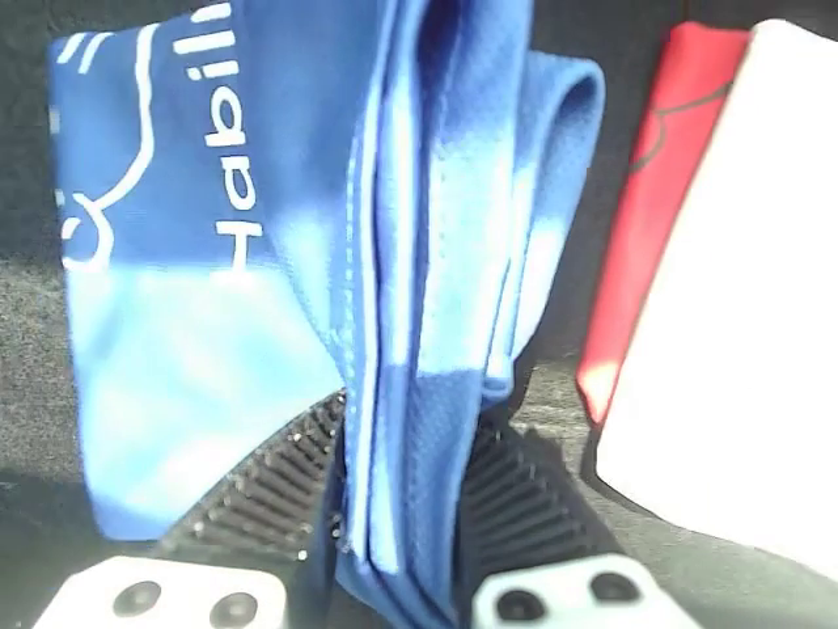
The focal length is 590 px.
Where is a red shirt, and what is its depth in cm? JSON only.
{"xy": [661, 197], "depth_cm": 19.6}
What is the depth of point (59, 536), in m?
0.235
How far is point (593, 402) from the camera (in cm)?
21.5
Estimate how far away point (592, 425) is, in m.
0.224
